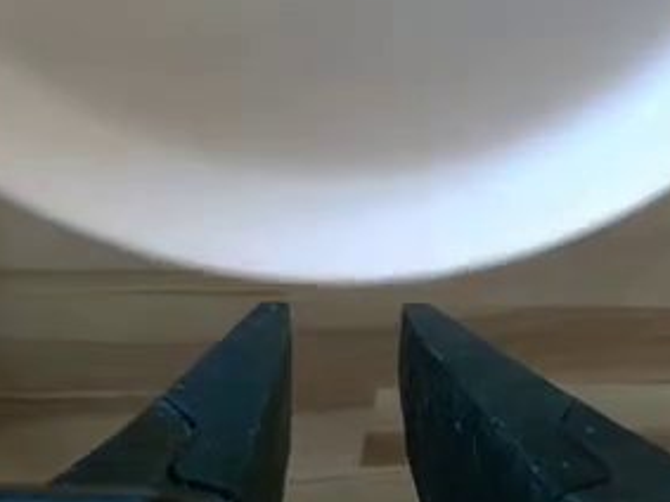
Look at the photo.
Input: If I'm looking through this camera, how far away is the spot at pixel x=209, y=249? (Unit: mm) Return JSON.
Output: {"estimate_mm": 110}
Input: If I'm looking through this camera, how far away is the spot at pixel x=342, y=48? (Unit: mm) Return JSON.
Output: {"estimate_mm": 123}
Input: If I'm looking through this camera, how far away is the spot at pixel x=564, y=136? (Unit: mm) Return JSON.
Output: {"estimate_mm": 130}
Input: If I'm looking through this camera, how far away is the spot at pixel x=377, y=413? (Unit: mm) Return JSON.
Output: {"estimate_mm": 362}
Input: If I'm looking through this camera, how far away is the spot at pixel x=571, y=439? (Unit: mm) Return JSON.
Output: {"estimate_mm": 69}
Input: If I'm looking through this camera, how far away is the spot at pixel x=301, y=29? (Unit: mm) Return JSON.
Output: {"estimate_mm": 121}
